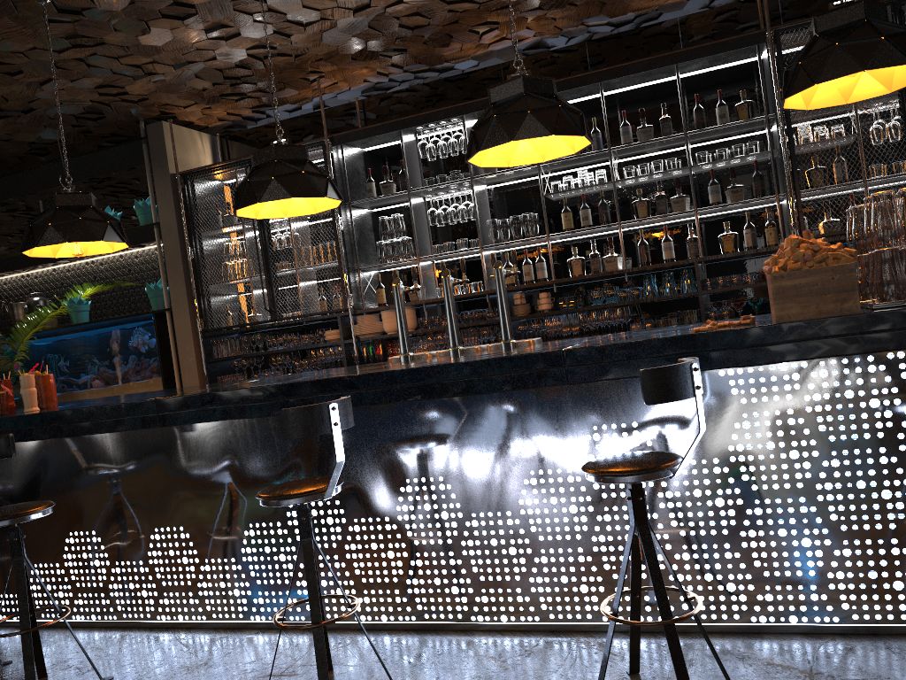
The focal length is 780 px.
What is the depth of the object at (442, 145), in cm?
671.3
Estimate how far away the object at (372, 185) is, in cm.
692.1
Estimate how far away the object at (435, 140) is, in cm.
655.8
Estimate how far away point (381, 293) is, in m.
6.878
